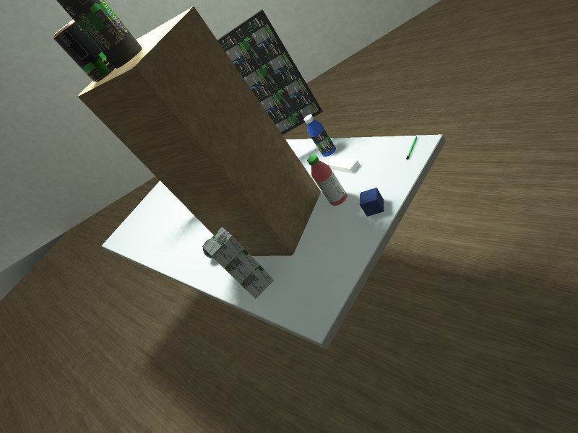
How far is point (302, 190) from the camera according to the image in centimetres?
126.2

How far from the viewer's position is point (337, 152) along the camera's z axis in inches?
56.67

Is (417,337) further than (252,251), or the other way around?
(417,337)

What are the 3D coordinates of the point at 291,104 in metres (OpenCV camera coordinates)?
(0.008, -0.376, 1.431)

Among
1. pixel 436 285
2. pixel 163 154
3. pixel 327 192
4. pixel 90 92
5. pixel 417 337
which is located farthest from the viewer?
pixel 436 285

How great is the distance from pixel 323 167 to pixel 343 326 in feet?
3.669

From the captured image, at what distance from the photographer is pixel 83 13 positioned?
34.36 inches

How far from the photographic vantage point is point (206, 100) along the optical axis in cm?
99.4

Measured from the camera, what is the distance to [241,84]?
108.9 cm

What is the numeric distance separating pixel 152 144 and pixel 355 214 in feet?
1.842

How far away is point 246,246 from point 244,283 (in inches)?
6.43

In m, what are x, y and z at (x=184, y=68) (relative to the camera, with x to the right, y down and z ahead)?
(-0.232, -0.330, 0.949)

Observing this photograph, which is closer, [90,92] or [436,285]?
[90,92]

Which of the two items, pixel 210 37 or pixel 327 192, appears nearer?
pixel 210 37

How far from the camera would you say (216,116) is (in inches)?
39.91

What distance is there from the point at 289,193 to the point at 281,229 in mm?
111

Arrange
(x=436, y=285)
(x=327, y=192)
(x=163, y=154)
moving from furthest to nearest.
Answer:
1. (x=436, y=285)
2. (x=327, y=192)
3. (x=163, y=154)

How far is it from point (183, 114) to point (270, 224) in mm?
367

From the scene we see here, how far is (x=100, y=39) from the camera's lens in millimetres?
907

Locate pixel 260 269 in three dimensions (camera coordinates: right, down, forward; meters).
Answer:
(-0.076, 0.142, 1.143)

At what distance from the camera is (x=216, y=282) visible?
1.311m

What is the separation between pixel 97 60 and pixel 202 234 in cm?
73.7

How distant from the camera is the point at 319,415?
182.0cm
